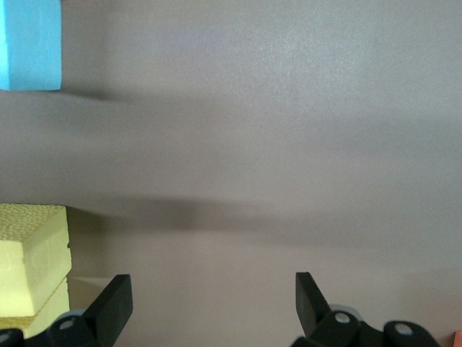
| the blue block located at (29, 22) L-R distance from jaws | Left 10.7 cm. |
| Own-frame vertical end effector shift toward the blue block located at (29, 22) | Up. |
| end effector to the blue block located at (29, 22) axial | 1.7 cm. |
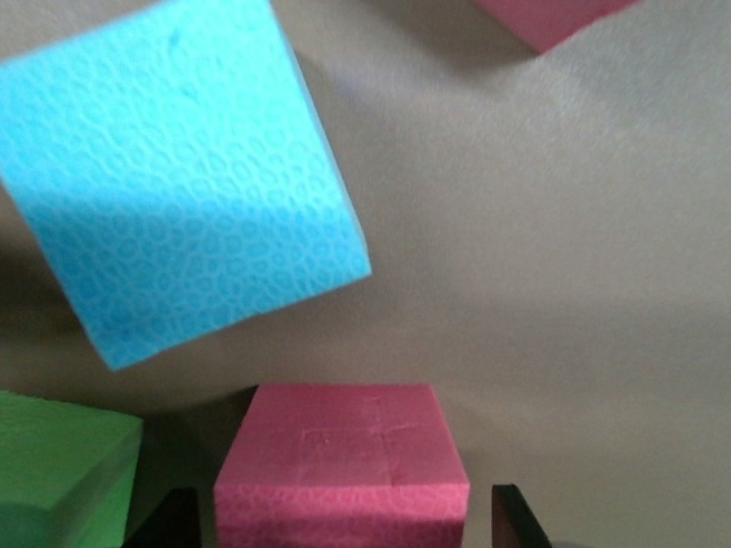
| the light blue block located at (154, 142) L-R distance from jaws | Left 3.1 cm. |
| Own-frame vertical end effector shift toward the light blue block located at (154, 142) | Up. |
